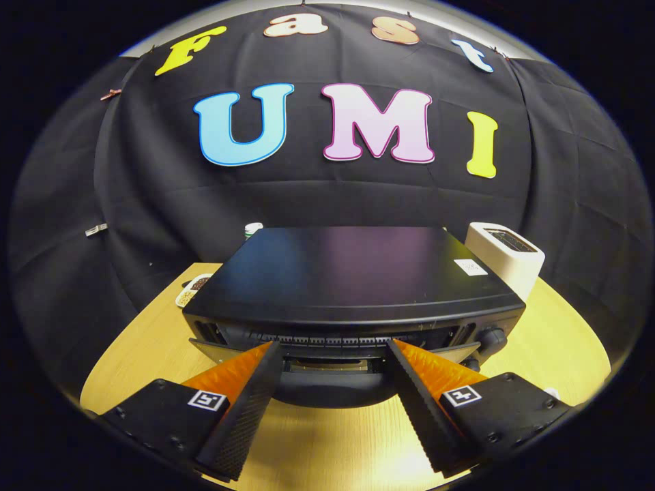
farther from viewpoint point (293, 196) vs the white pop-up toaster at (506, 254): Point (293, 196).
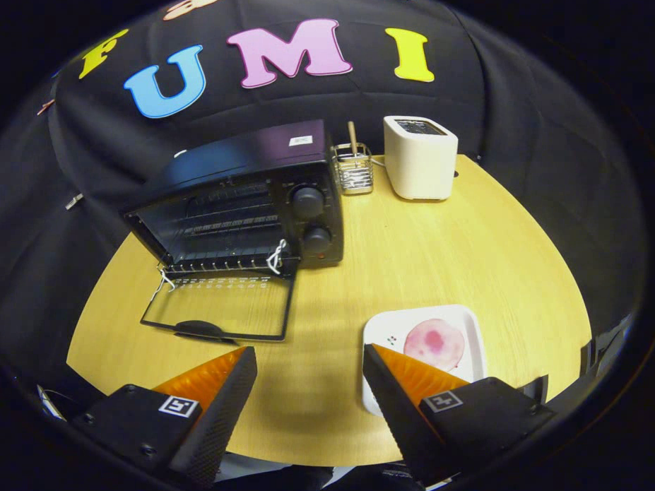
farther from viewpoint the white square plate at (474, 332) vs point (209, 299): Point (209, 299).
